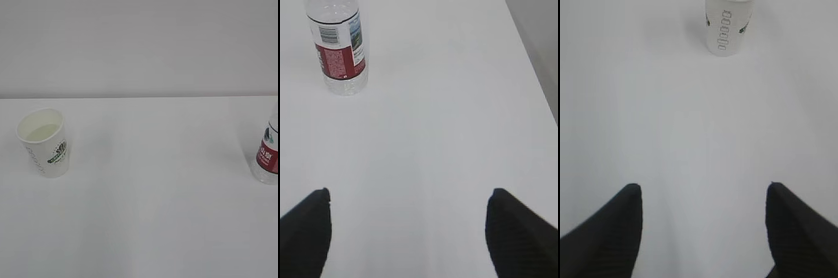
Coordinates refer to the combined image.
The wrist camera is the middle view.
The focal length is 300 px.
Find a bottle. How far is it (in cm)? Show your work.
Location: (338, 48)
Edge pixels: (316, 49), (363, 41)
Size in pixels = sqrt((363 - 316)**2 + (49 - 41)**2) = 48 px
Physical size ~ 5.9 cm
Depth = focal length * physical size / size in pixels = 300 * 5.9 / 48 = 36.9 cm
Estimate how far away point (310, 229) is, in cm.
9.5
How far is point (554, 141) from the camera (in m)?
0.410
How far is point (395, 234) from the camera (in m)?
0.329
